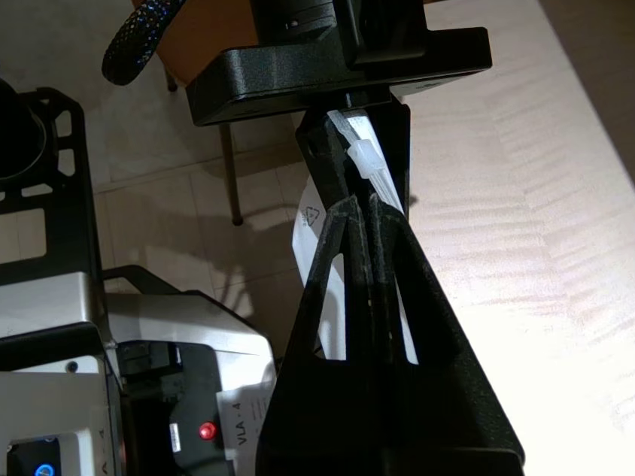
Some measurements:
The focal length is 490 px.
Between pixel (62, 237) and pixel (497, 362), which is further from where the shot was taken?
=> pixel (62, 237)
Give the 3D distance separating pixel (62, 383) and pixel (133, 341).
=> 448 mm
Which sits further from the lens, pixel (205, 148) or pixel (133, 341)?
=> pixel (205, 148)
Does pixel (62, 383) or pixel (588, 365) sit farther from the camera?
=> pixel (62, 383)
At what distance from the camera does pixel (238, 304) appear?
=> 1109 mm
